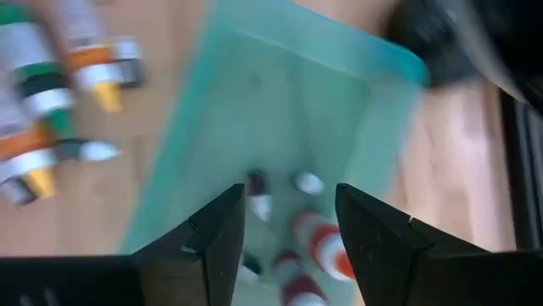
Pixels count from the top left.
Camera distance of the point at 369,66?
Its depth is about 28.3 cm.

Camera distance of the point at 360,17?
Its depth is about 30.1 cm.

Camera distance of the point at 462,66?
Its depth is about 27.9 cm.

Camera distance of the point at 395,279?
Its depth is about 7.0 cm.

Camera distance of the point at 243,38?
Its depth is about 28.4 cm.

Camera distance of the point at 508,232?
Its depth is about 31.2 cm.

